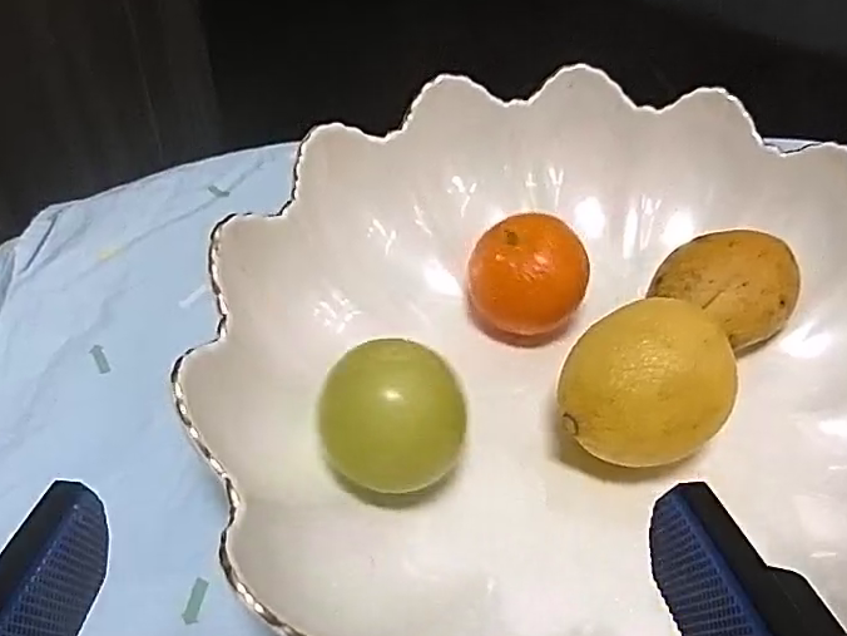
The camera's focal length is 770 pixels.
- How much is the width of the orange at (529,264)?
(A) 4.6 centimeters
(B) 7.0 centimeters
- A
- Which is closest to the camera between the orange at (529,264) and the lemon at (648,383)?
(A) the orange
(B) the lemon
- B
